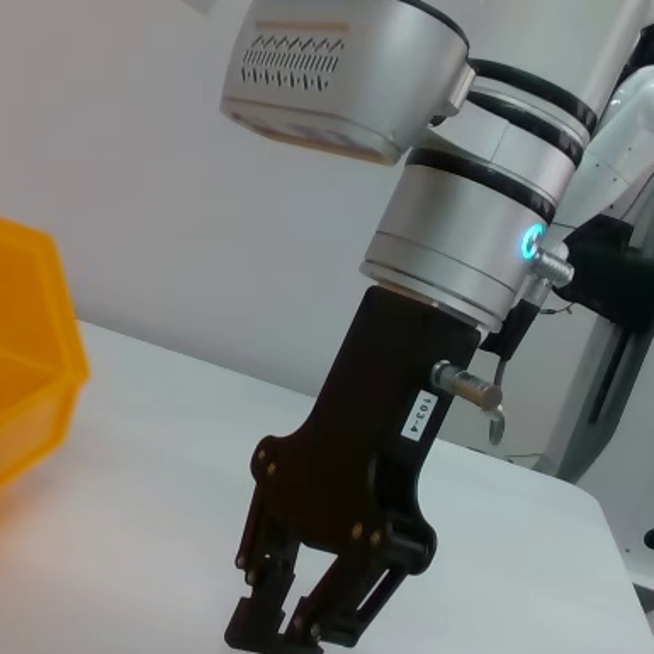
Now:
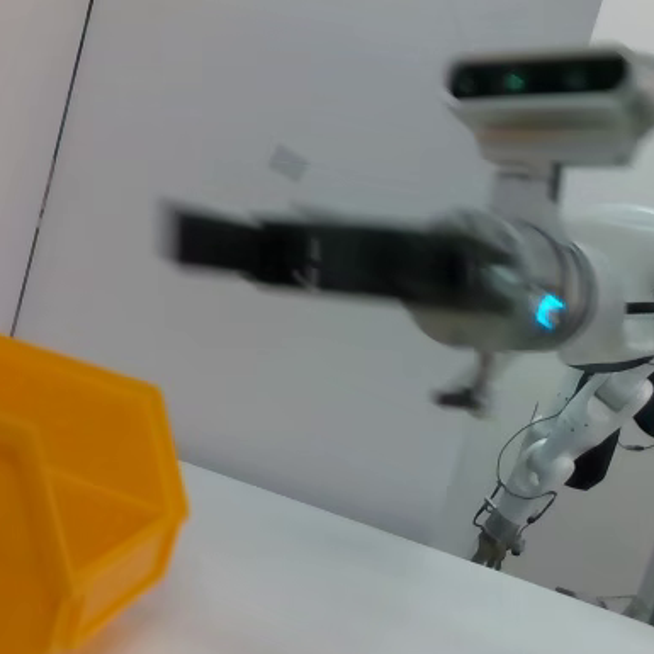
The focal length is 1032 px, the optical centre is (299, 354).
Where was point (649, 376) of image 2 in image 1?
[565, 239]
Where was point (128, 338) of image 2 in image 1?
[23, 190]
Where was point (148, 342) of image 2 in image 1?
[46, 194]
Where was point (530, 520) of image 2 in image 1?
hidden
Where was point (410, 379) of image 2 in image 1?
[329, 235]
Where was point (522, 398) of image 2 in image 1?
hidden
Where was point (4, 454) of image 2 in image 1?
out of view
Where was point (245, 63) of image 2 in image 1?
out of view
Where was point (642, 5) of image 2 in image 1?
out of view
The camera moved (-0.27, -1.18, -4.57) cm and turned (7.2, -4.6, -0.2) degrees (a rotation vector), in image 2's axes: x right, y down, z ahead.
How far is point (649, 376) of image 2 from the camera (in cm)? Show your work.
Match in image 1: (565, 239)
Lens distortion: small
Without the rotation = (565, 239) rotated by (-7.2, 4.6, 0.2) degrees = (654, 369)
Shift in y = 369 - 376 = -7 px, too small to triangulate
Estimated depth: about 193.5 cm
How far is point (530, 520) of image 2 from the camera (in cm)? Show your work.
Match in image 1: hidden, so can't triangulate
Estimated depth: about 198.5 cm
